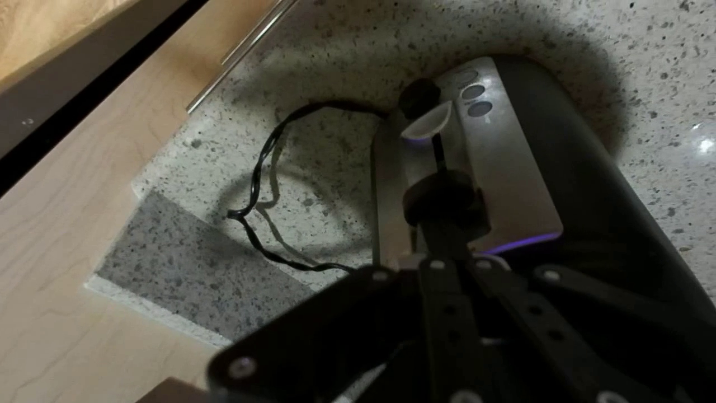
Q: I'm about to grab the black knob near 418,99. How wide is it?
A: The width of the black knob near 418,99 is 2.7cm.
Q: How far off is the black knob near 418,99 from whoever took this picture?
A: The camera is separated from the black knob near 418,99 by 26.7cm.
